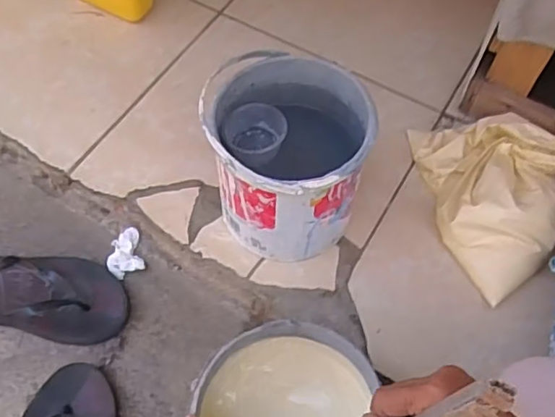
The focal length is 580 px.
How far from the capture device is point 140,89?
867 mm

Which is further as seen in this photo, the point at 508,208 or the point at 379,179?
the point at 379,179

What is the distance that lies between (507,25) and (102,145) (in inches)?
21.45

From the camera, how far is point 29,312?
696mm

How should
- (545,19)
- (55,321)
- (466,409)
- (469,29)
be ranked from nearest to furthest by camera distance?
(466,409) < (545,19) < (55,321) < (469,29)

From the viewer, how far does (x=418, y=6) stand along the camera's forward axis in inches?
36.67

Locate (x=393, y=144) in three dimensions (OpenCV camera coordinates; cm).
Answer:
(16.2, -8.9, 80.6)

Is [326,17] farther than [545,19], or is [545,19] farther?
[326,17]

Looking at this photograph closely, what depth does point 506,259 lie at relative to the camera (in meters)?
0.694

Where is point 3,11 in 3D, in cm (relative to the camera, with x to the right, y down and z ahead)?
(-43.7, -31.4, 92.2)

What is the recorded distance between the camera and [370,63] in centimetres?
89.9

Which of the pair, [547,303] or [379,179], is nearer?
[547,303]

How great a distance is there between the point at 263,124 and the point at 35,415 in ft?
1.416

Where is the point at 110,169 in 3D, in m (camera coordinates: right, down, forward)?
(-0.227, -0.053, 0.787)

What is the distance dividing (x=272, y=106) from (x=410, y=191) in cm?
22.4

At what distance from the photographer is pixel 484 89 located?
79.4 cm

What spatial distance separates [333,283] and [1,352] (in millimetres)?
418

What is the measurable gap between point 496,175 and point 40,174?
2.058 ft

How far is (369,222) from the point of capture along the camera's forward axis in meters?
0.746

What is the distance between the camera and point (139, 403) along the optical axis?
0.688 m

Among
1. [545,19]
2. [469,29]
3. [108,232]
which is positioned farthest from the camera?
[469,29]

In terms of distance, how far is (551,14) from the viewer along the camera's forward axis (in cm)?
62.7

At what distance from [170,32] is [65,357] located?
519mm
